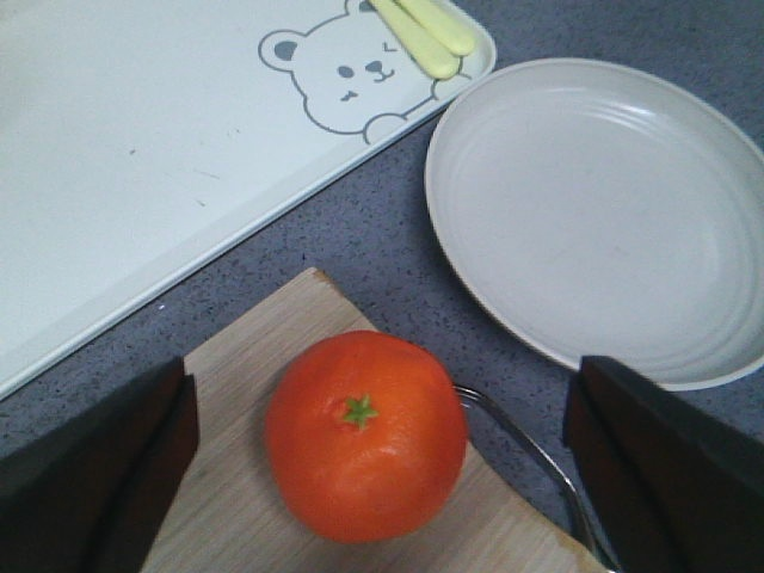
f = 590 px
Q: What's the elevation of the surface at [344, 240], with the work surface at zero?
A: 0.000 meters
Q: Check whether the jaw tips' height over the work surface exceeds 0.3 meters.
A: no
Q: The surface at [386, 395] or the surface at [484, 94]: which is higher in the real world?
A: the surface at [386, 395]
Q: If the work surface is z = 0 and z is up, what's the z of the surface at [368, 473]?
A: 0.064 meters
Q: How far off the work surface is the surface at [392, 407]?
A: 0.068 meters
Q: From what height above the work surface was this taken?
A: 0.254 meters
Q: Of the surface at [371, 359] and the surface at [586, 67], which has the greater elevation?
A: the surface at [371, 359]
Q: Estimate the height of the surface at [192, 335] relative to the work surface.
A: 0.000 meters
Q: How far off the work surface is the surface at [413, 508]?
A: 0.057 meters
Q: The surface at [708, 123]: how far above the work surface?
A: 0.022 meters
